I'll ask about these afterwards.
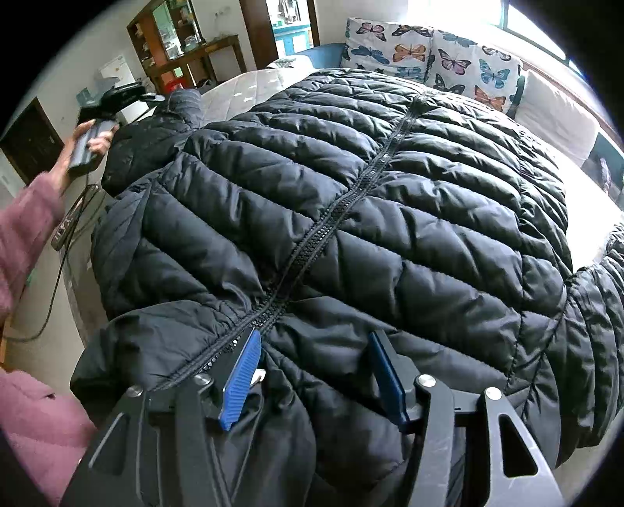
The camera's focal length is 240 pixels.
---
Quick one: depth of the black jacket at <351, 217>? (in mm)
150 millimeters
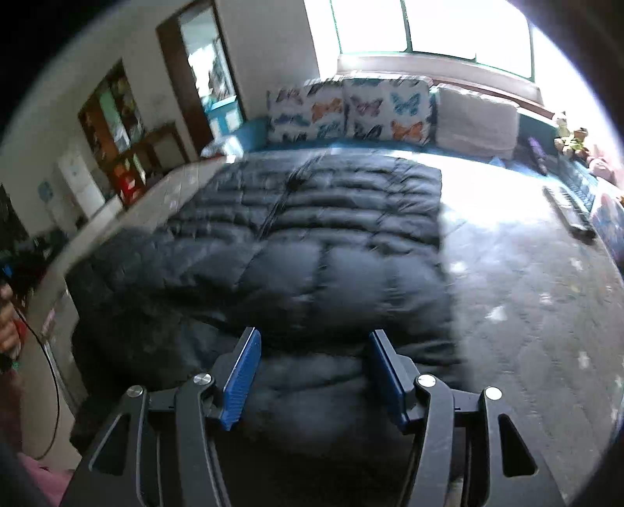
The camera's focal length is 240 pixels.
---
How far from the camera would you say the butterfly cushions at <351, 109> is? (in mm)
1401 millimeters
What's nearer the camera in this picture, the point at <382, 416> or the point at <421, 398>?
the point at <421, 398>
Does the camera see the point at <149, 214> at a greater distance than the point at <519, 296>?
yes
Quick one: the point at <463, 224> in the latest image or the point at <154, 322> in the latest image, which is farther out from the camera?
the point at <463, 224> in the latest image
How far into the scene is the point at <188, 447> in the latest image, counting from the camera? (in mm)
43 millimeters
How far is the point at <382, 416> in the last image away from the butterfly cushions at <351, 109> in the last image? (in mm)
1798 millimeters
